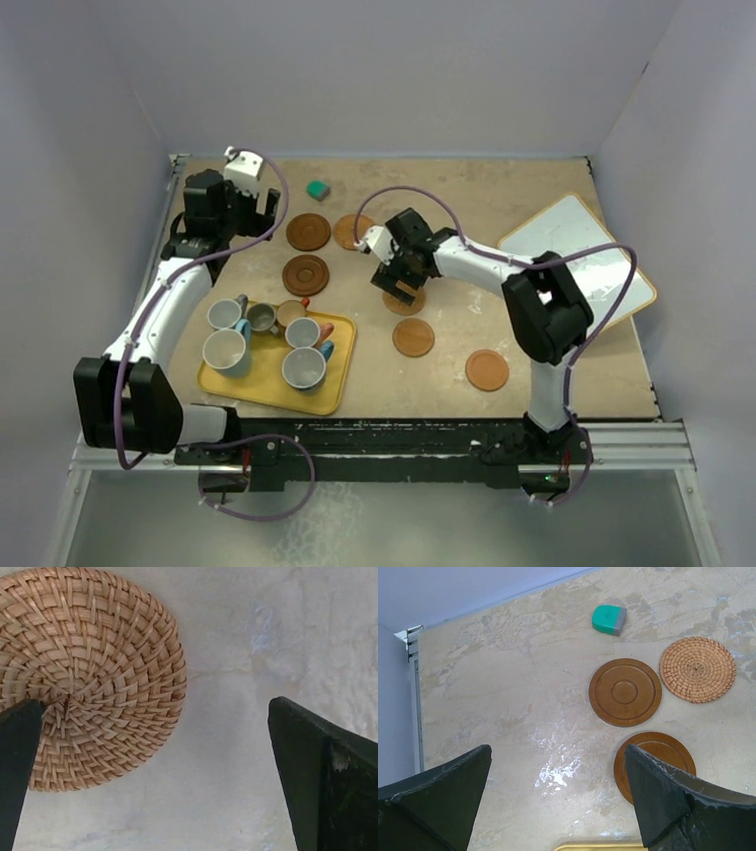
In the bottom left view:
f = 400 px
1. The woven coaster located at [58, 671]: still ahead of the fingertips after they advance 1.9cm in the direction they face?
No.
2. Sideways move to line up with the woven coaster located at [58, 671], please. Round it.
Left: 4cm.
